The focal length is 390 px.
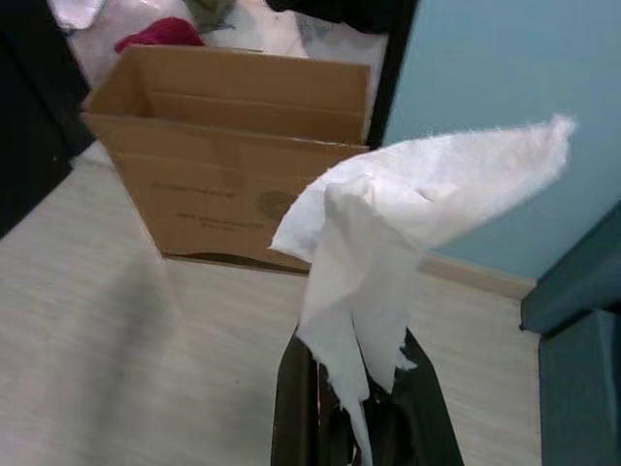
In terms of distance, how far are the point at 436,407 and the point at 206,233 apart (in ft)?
2.427

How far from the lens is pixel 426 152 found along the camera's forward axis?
0.077 meters

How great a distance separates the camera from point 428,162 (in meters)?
0.076

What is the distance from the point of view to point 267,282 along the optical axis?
2.871ft

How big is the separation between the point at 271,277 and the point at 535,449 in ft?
1.965

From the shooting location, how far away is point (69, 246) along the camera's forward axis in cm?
90.1

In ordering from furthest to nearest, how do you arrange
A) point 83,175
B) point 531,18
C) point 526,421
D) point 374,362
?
point 83,175
point 526,421
point 531,18
point 374,362

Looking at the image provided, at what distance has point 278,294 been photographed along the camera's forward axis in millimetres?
861

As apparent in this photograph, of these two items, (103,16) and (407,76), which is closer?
(407,76)

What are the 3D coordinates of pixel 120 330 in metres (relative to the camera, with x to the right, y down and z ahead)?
(-0.388, 0.209, 0.802)

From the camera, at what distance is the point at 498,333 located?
840mm

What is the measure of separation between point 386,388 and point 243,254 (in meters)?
0.777

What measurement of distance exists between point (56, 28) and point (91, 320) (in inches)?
25.87

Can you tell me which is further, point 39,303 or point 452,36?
point 39,303

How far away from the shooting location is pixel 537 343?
0.832 meters

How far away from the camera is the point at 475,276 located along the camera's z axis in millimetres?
863

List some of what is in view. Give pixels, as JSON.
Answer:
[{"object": "crumpled white tissue", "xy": [408, 218]}]

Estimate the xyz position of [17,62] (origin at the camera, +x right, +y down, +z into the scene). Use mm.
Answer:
(-614, -346, 827)
